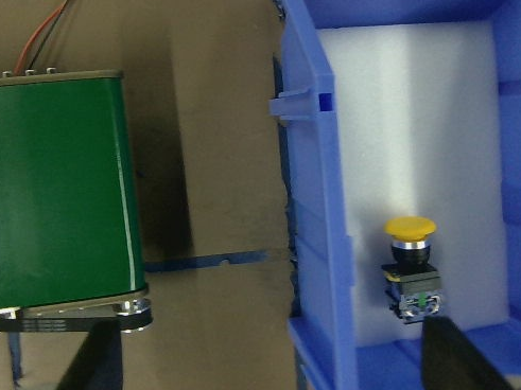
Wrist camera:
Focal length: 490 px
Should a centred tool travel towards or away from the left side of the frame to grab the yellow button at x=407, y=229?
Away from
Turning the image 90 degrees counterclockwise, in which half would the yellow button at x=407, y=229 land, top or bottom?
Top
